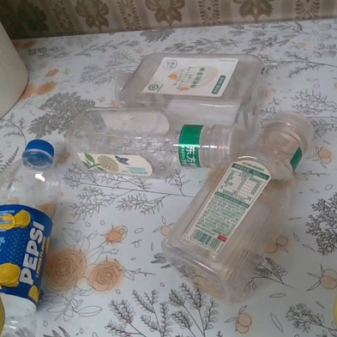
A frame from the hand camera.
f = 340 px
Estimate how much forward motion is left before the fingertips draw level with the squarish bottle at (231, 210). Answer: 5 in.
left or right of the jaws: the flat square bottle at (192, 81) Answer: Right.
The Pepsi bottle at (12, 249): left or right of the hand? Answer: Left.
